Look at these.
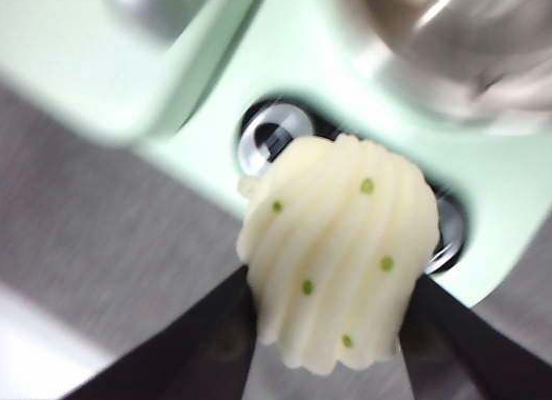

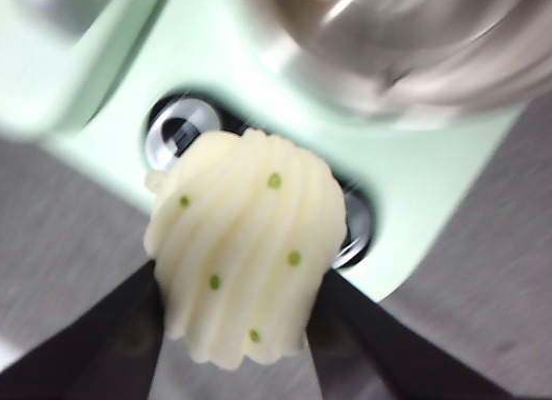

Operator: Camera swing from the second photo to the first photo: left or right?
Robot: left
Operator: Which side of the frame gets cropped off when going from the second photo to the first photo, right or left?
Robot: right
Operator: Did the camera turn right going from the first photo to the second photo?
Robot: yes
